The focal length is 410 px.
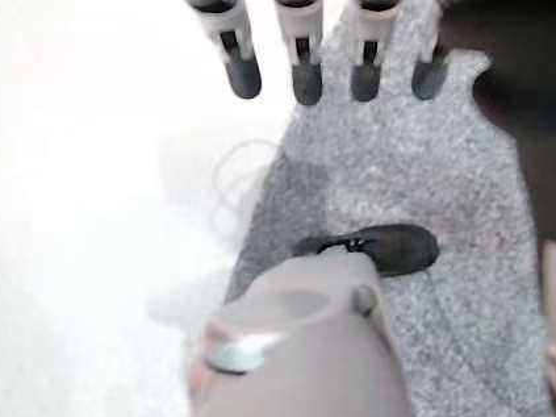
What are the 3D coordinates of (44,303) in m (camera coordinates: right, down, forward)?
(-0.338, 0.138, 0.672)

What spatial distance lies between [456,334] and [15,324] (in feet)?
2.108

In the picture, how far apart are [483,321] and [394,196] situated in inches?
8.27

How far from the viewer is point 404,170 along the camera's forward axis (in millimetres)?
571

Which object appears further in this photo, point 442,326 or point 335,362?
point 442,326

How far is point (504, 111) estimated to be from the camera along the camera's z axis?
54 mm

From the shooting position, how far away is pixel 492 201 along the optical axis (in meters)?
0.545

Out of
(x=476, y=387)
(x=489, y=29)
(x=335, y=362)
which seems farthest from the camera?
(x=476, y=387)

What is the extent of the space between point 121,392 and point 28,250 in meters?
0.252

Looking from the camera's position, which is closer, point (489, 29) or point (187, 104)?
point (489, 29)

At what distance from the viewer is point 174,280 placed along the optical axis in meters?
0.635

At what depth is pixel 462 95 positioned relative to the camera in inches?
21.97

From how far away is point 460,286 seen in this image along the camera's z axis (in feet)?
1.804

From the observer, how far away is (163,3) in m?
0.654

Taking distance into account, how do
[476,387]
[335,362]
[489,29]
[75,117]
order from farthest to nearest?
[75,117] → [476,387] → [335,362] → [489,29]

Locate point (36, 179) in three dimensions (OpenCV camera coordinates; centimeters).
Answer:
(-35.9, -4.5, 68.3)

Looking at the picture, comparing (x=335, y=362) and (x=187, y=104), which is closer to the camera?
(x=335, y=362)

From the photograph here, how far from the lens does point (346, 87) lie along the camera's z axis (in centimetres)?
59.2

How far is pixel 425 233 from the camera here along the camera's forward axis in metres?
0.550

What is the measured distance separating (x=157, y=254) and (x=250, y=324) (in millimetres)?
428

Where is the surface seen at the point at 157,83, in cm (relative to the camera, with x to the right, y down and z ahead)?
(-17.9, -18.9, 65.1)

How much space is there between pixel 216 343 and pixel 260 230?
37.0 centimetres

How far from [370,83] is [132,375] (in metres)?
0.610
